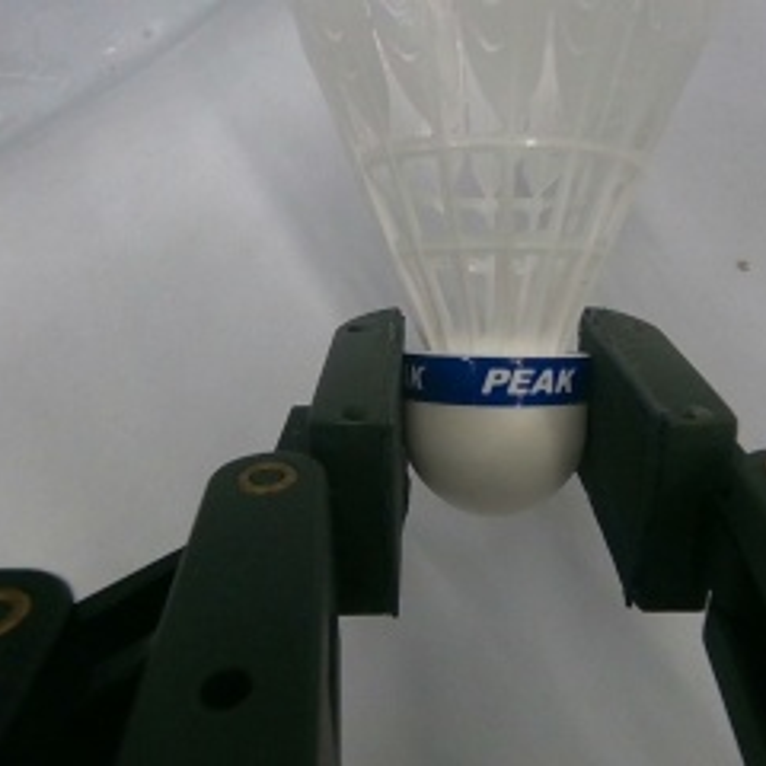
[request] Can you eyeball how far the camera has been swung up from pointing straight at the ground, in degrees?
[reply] approximately 15°
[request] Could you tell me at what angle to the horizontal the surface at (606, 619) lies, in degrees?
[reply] approximately 0°
